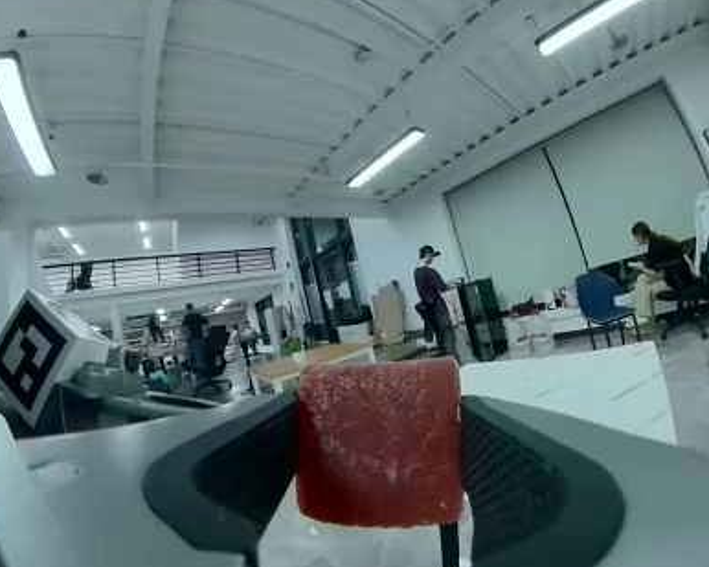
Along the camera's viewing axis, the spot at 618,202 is 8 ft out.
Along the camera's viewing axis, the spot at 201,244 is 17 ft out.
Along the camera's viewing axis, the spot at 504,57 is 6 ft out.
